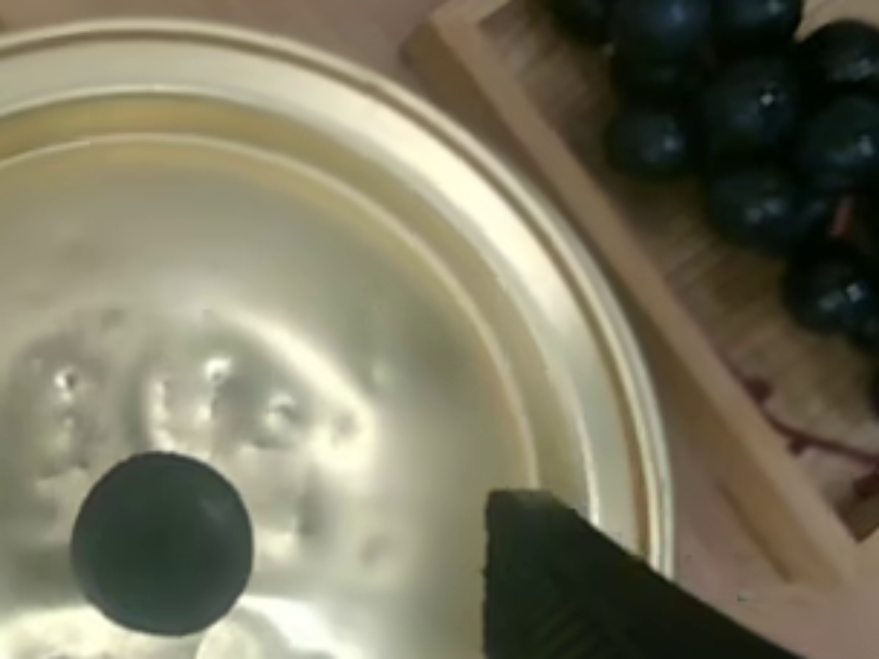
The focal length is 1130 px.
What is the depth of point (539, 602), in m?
0.102
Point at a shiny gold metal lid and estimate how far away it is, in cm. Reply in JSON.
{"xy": [73, 250], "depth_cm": 18.5}
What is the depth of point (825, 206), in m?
0.242
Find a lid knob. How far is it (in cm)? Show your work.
Location: (163, 544)
Edge pixels: (73, 526), (249, 561)
Size in the image = √((249 − 73)² + (561 − 526)²) = 179 px
True size ≈ 2.5 cm
Distance = focal length × true size / size in the image = 1130 × 2.5 / 179 = 15.8 cm
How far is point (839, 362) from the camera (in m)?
0.270
